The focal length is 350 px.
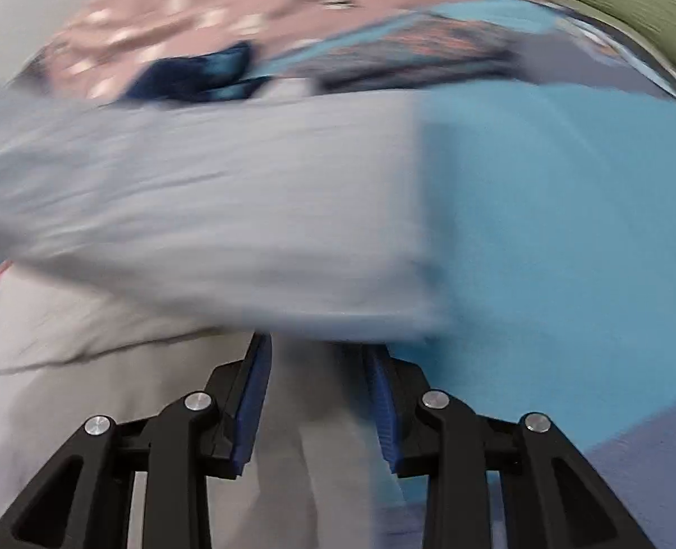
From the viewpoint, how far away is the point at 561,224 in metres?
0.140

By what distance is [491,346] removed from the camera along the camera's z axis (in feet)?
0.388

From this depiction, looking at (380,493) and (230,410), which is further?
(380,493)

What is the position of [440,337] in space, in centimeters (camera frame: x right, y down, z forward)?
(3.9, 2.4, 12.7)

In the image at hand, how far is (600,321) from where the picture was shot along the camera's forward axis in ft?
0.357

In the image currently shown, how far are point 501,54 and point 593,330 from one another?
0.244 meters

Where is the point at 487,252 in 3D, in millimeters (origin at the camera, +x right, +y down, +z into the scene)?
(66, -9, 142)

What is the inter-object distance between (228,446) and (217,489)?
0.198ft

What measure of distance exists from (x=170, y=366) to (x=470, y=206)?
16.1cm

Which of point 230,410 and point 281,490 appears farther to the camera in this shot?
point 281,490

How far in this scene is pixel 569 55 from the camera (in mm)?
260

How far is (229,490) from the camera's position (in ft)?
0.338

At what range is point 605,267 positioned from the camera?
4.80 inches

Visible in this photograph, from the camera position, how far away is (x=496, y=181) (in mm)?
163

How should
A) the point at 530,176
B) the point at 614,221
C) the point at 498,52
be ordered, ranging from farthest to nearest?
the point at 498,52 > the point at 530,176 > the point at 614,221

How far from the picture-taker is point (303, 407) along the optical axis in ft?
0.402

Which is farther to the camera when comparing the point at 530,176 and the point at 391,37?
the point at 391,37

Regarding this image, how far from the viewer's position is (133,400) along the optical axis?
137 mm

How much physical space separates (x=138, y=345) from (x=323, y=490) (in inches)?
4.72

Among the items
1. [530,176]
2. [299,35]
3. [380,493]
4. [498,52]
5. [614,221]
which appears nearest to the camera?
[380,493]

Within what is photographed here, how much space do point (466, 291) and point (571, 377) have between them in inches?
2.23

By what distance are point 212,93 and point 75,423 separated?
36.8 centimetres

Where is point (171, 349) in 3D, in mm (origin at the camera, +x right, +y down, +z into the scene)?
(-79, 37, 149)
